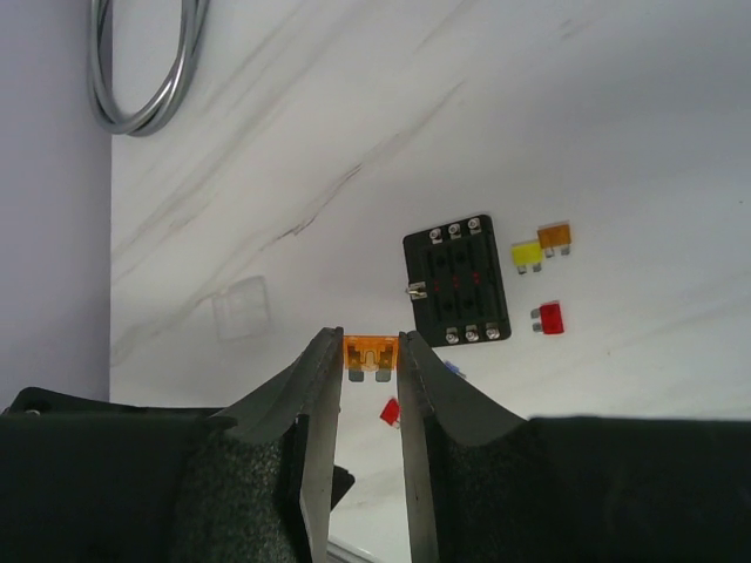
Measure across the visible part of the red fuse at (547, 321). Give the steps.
Actual size ≈ 1.9 cm
Endpoints: (545, 304), (549, 334)
Size in pixels = √((549 − 545)² + (334 − 304)²) = 30 px
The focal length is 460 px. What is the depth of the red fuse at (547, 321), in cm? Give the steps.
Depth = focal length × actual size ÷ size in pixels = 460 × 1.9 ÷ 30 = 29.1 cm
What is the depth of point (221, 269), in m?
0.496
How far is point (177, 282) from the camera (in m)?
0.550
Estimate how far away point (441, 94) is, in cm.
33.2
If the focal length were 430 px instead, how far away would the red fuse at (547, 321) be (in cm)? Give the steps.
Depth = focal length × actual size ÷ size in pixels = 430 × 1.9 ÷ 30 = 27.2 cm
